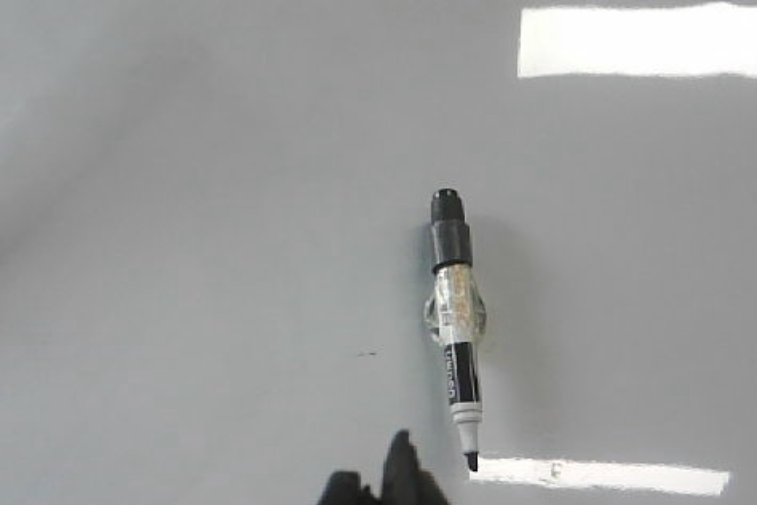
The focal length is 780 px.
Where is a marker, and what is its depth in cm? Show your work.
Location: (452, 328)
Edge pixels: (455, 190), (455, 424)
Span in pixels = 424 - 190 = 234 px
Actual span ≈ 11.5 cm
Depth = focal length * actual span / span in pixels = 780 * 11.5 / 234 = 38.3 cm
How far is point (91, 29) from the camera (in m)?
0.44
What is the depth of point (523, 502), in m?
0.37
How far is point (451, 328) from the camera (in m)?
0.36
